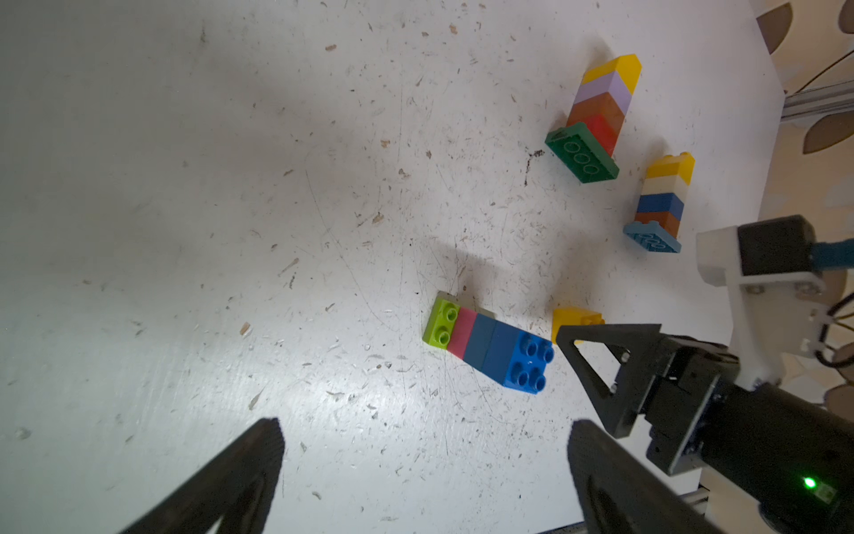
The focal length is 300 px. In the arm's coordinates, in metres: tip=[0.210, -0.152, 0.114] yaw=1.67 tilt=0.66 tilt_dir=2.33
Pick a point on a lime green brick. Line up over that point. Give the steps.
Lime green brick: pixel (446, 310)
Going straight down, the gripper lands at: (336, 342)
Gap right in the image: about 0.073 m
Gap up in the image: about 0.014 m
Image right, in the arm's axes = (cos(yaw), sin(yaw)) = (cos(1.67), sin(1.67)) = (-0.099, 0.995)
Image up, in the arm's axes = (-sin(yaw), cos(yaw)) = (-0.995, -0.099)
Move = gap right * image right + gap up * image up = 0.073 * (-0.099, 0.995) + 0.014 * (-0.995, -0.099) = (-0.021, 0.071) m
New position = tip + move = (0.210, -0.152) + (-0.021, 0.071) = (0.189, -0.081) m
Distance to move = sqrt((-0.021)^2 + 0.071^2) = 0.074 m
Already lined up (within 0.02 m)? 0.074 >= 0.02, so no
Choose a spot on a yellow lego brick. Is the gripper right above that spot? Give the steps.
Yellow lego brick: pixel (671, 165)
Going straight down, the gripper lands at: (336, 342)
Gap right in the image: about 0.353 m
Gap up in the image: about 0.135 m
Image right, in the arm's axes = (cos(yaw), sin(yaw)) = (cos(1.67), sin(1.67)) = (-0.099, 0.995)
Image up, in the arm's axes = (-sin(yaw), cos(yaw)) = (-0.995, -0.099)
Move = gap right * image right + gap up * image up = 0.353 * (-0.099, 0.995) + 0.135 * (-0.995, -0.099) = (-0.169, 0.338) m
New position = tip + move = (0.210, -0.152) + (-0.169, 0.338) = (0.041, 0.186) m
Distance to move = sqrt((-0.169)^2 + 0.338^2) = 0.378 m
Lined up (within 0.02 m)? 0.378 >= 0.02, so no
